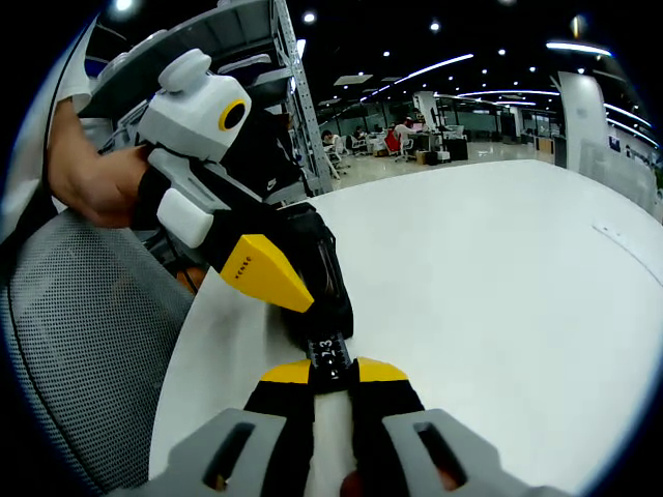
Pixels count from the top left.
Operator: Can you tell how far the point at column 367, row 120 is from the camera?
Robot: Around 5.134 meters.
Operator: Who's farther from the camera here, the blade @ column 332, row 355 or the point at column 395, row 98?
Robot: The point at column 395, row 98.
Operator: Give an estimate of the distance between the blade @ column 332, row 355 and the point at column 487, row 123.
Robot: Around 6.837 meters.
